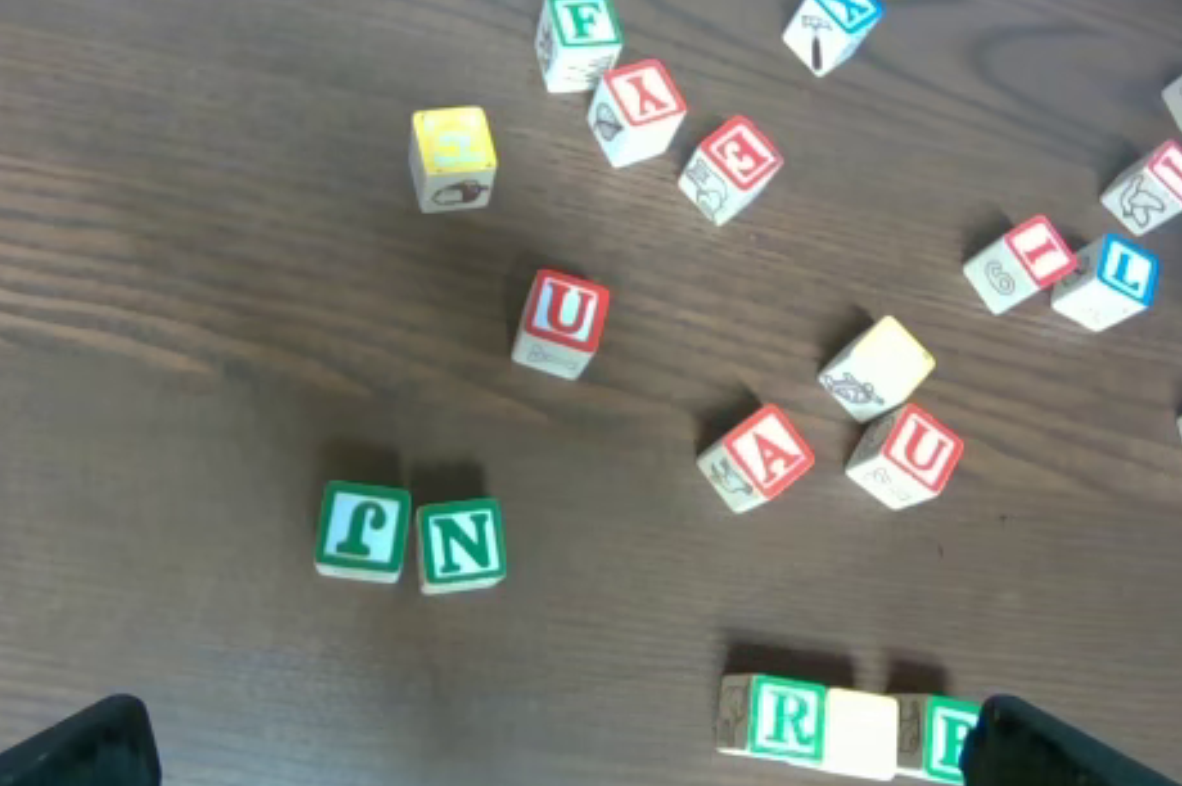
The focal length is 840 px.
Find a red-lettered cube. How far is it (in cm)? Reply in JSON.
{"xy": [761, 458], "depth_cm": 33.2}
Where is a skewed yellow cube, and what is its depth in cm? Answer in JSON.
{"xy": [453, 150], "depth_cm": 34.1}
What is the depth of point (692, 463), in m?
0.358
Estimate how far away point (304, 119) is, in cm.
36.5
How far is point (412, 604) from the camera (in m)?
0.319
